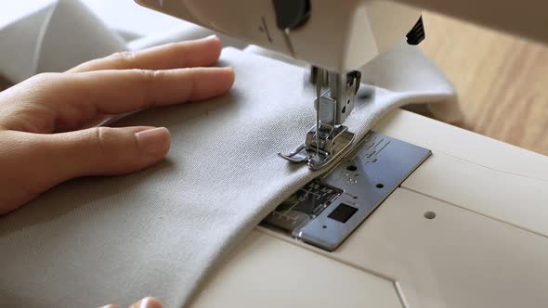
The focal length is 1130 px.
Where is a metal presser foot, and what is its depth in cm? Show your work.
Position in the image: (328, 120)
Endpoints: (312, 169), (343, 74)
Apparent span = sqrt((343 - 312)**2 + (169 - 74)**2) = 100 px
Actual span ~ 4.5 cm
Distance from the camera = focal length * actual span / apparent span = 1130 * 4.5 / 100 = 50.9 cm
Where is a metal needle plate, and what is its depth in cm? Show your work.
Position in the image: (346, 191)
Endpoints: (285, 232), (419, 147)
Apparent span = sqrt((419 - 285)**2 + (232 - 147)**2) = 159 px
Actual span ~ 7.0 cm
Distance from the camera = focal length * actual span / apparent span = 1130 * 7.0 / 159 = 49.7 cm
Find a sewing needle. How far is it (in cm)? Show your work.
Position in the image: (318, 109)
Endpoints: (317, 156), (319, 68)
Apparent span = sqrt((319 - 317)**2 + (156 - 68)**2) = 88 px
Actual span ~ 3.9 cm
Distance from the camera = focal length * actual span / apparent span = 1130 * 3.9 / 88 = 50.1 cm
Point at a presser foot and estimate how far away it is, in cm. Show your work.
Position in the image: (321, 147)
Endpoints: (289, 160), (353, 133)
Apparent span = sqrt((353 - 289)**2 + (160 - 133)**2) = 69 px
Actual span ~ 3.2 cm
Distance from the camera = focal length * actual span / apparent span = 1130 * 3.2 / 69 = 52.4 cm
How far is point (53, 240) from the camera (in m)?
0.48
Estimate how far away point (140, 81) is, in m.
0.55
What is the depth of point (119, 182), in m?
0.51
